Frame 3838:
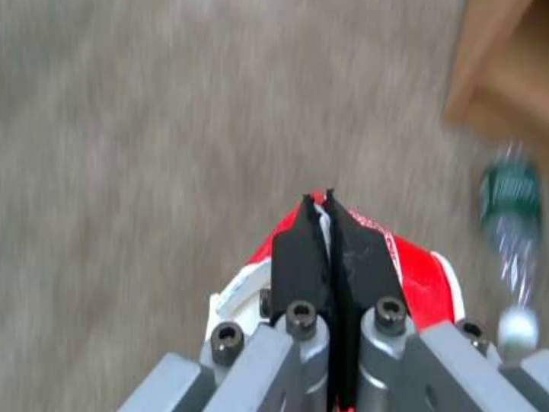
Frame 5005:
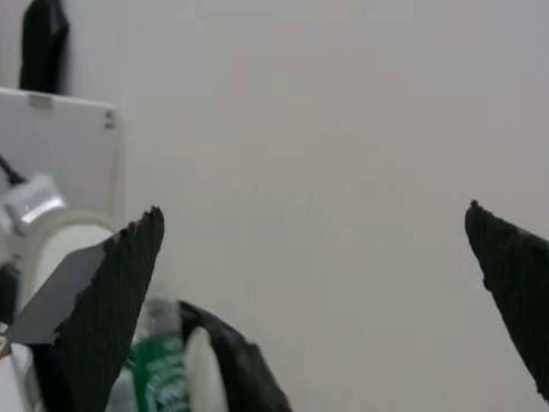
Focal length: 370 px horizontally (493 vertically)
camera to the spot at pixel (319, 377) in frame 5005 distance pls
About 583 mm
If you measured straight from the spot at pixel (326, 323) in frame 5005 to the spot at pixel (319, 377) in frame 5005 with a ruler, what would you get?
About 71 mm
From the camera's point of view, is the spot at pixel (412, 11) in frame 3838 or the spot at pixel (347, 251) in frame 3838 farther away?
The spot at pixel (412, 11) in frame 3838
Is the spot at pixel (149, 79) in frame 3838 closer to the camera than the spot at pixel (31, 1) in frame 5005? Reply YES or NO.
YES
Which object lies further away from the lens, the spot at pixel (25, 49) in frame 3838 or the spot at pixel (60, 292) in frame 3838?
The spot at pixel (25, 49) in frame 3838
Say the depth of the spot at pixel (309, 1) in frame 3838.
About 560 mm
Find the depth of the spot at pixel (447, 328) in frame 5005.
About 444 mm
